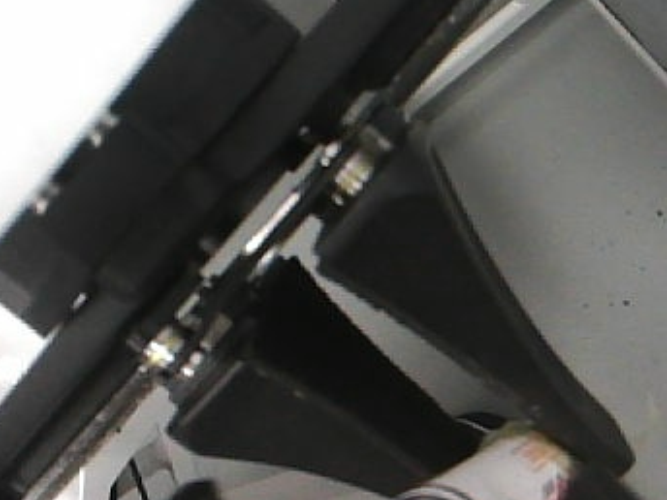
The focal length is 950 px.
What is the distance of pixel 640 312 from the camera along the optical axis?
44.25 inches

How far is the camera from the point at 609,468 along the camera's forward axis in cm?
17.2

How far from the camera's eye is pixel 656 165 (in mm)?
1168

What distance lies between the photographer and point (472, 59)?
124.9cm

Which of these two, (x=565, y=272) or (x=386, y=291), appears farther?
(x=565, y=272)

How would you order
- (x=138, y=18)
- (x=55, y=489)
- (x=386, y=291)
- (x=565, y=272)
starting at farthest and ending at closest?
(x=565, y=272) > (x=55, y=489) > (x=386, y=291) > (x=138, y=18)

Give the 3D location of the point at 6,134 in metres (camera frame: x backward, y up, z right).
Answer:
(-0.080, 0.009, -0.026)

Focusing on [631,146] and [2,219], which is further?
[631,146]

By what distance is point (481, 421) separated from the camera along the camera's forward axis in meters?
0.191

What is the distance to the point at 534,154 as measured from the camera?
48.86 inches

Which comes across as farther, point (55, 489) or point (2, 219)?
point (55, 489)

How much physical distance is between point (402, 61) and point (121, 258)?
0.181 feet

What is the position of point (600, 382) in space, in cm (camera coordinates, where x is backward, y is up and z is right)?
(-112.5, -16.1, 32.2)

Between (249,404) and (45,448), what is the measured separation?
0.041m

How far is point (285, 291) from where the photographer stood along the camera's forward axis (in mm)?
160

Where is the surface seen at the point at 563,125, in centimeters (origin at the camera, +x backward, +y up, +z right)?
(-123.5, 16.4, 30.1)

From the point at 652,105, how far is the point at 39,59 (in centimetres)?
120.4

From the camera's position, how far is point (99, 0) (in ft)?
0.257

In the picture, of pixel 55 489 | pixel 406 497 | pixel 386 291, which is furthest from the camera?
pixel 55 489

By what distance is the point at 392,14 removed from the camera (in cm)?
15.0

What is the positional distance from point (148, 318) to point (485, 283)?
56 mm
